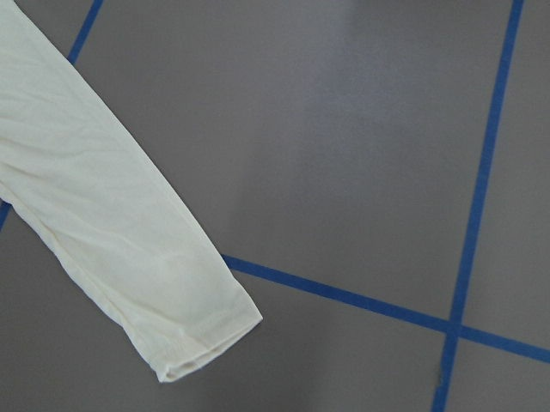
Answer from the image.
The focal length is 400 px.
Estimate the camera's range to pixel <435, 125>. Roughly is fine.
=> 354 mm
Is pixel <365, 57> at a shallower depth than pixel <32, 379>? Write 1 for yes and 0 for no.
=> 0
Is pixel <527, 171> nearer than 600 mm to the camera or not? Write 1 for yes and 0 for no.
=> 1
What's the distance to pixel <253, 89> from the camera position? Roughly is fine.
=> 371 mm
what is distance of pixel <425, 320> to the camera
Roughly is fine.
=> 318 mm
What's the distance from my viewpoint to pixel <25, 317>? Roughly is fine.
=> 334 mm
